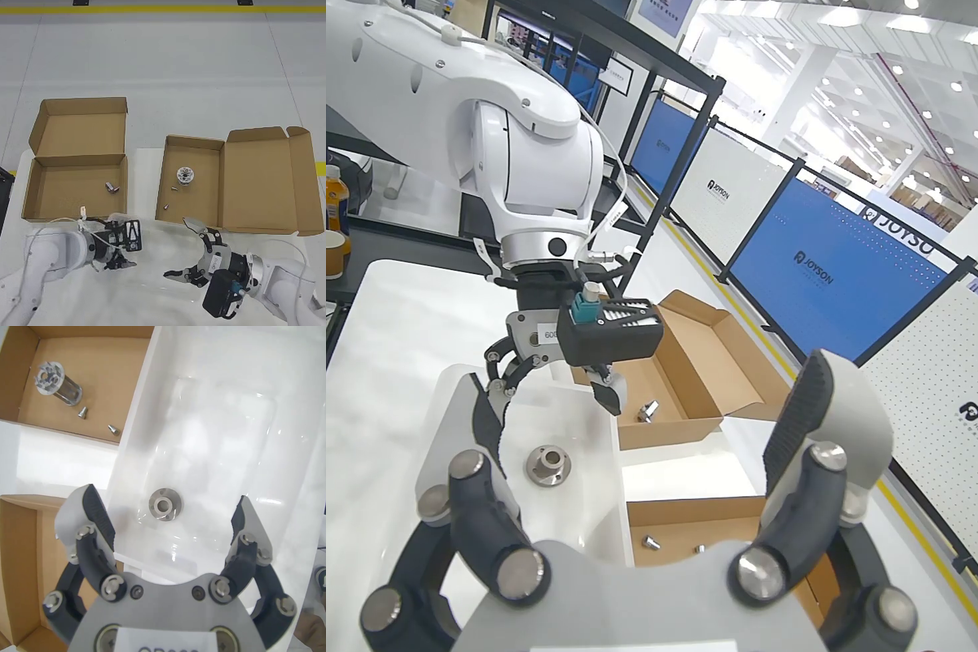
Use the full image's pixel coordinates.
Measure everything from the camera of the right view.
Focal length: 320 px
1. What depth would a depth sensor at the camera report for the flange at x=548, y=465? [millimeters]
About 380 millimeters.
2. For my lab report, what is the width of the flange at x=548, y=465? [millimeters]
About 53 millimeters.
